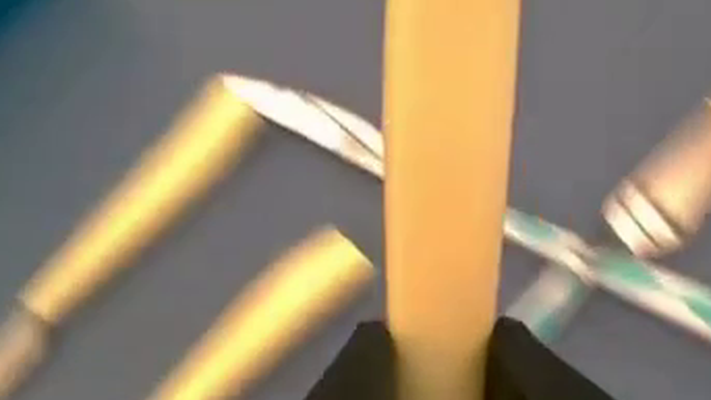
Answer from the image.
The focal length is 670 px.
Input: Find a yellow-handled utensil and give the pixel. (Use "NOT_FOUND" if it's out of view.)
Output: 450,129
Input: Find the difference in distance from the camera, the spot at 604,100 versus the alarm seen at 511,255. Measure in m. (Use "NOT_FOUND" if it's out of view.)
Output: NOT_FOUND
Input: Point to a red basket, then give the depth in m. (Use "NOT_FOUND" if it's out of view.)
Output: NOT_FOUND
